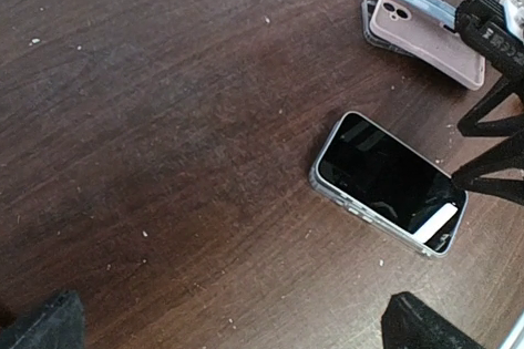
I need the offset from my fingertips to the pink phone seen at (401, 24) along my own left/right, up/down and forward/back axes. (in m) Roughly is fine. 0.19 to the right; 0.03 up; 0.34 forward
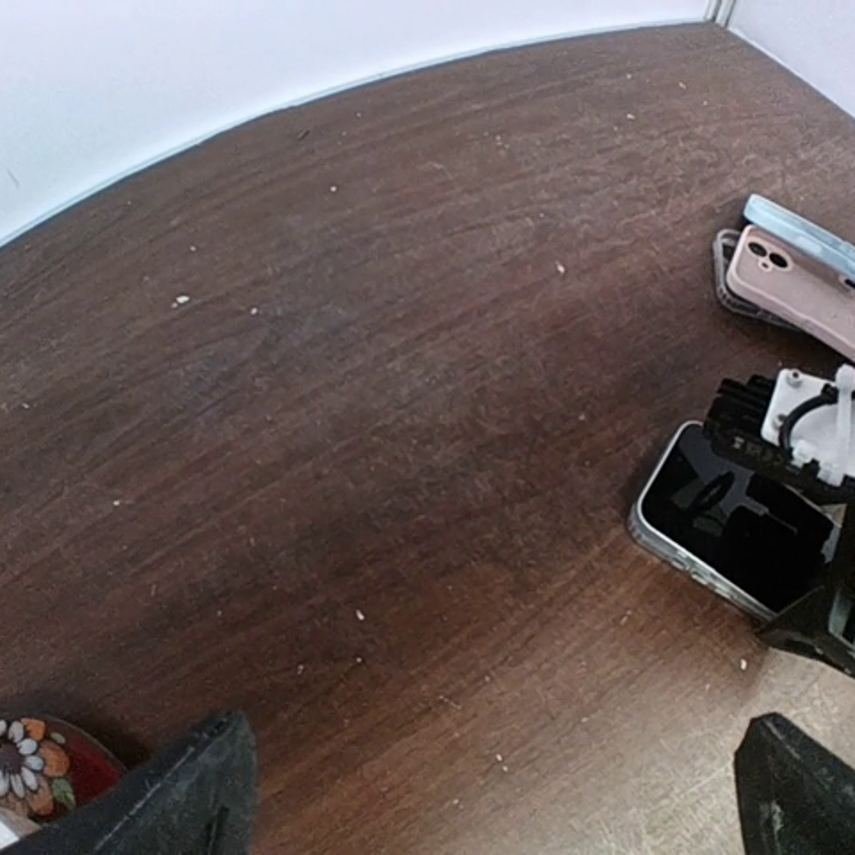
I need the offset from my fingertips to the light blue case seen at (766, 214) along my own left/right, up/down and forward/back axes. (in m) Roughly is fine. 0.20 to the right; 0.08 up; 0.36 forward
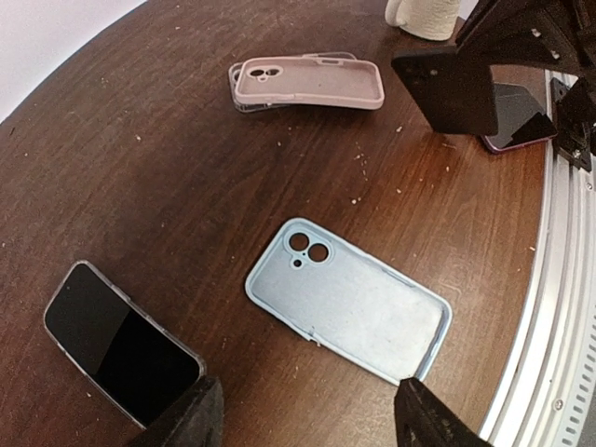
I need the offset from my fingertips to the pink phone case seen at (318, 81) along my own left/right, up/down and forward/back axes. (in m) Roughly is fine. 0.01 to the right; 0.11 up; 0.28 forward
